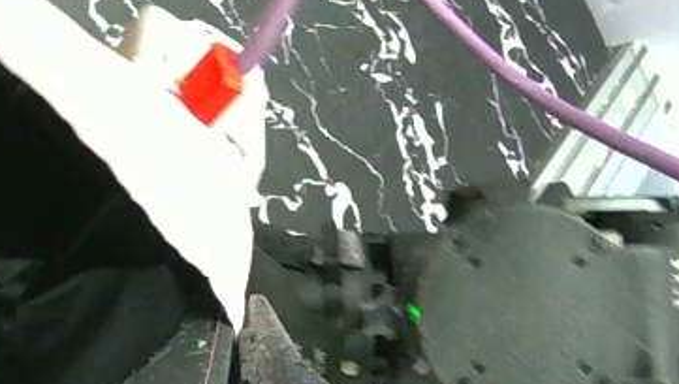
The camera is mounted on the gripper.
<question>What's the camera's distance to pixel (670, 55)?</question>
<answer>Approx. 729 millimetres.</answer>
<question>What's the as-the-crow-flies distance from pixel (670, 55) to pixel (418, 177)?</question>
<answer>Approx. 326 millimetres.</answer>
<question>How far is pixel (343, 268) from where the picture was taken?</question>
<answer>Approx. 278 millimetres.</answer>
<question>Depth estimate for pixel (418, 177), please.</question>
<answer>Approx. 526 millimetres.</answer>
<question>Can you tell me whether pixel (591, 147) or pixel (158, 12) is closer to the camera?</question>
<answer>Pixel (158, 12).</answer>
